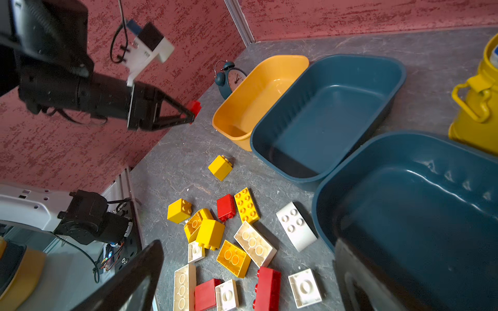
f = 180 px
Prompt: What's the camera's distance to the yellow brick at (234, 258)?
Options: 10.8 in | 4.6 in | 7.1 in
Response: 10.8 in

